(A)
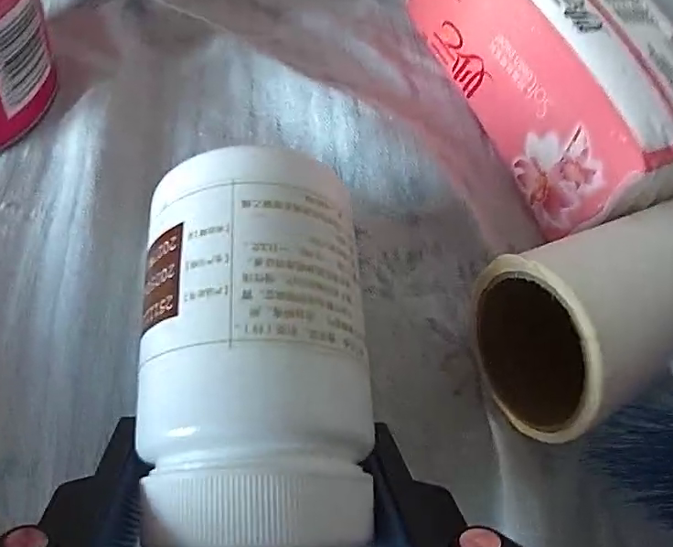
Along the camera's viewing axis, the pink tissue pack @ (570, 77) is 0.15 m out.
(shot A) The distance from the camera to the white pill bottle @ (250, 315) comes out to 0.09 m.
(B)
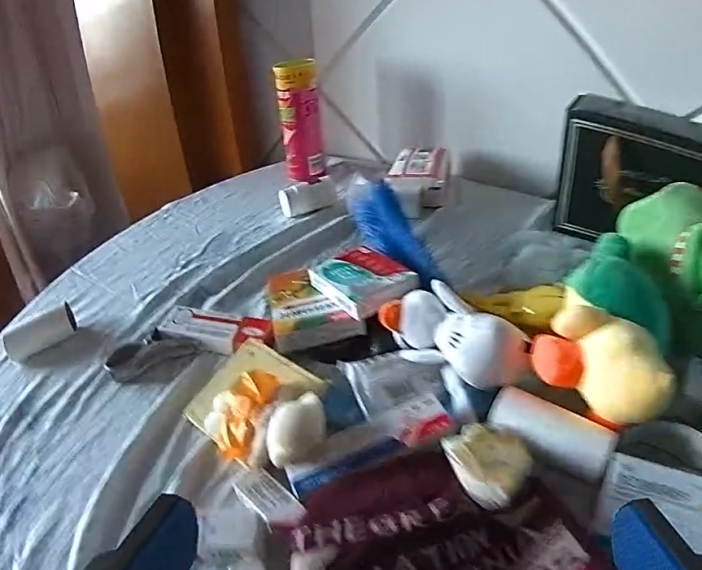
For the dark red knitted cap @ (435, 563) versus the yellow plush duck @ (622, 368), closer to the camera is the dark red knitted cap.
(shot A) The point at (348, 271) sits 0.11 m from the camera.
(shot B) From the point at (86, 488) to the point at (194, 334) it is 0.19 m.
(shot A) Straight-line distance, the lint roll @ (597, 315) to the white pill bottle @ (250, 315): 0.08 m.
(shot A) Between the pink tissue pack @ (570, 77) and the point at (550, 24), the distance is 0.02 m.
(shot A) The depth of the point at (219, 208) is 0.11 m.
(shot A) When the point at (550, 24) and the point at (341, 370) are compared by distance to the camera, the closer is the point at (341, 370).
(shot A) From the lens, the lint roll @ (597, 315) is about 0.11 m away.
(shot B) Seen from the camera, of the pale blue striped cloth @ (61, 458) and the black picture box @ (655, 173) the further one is the black picture box.
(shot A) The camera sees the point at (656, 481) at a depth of 0.12 m.
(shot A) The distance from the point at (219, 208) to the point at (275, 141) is 0.07 m.
